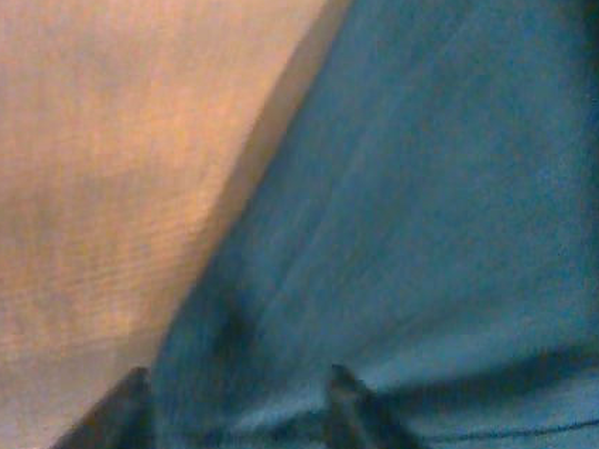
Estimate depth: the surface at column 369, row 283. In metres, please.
0.131 metres
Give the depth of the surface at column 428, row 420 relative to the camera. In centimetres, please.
13.2 centimetres
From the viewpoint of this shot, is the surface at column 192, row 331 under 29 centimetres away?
yes
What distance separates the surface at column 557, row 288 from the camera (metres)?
0.142 metres
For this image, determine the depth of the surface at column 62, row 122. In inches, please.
5.1 inches
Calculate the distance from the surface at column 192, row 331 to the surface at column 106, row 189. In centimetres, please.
4.8 centimetres
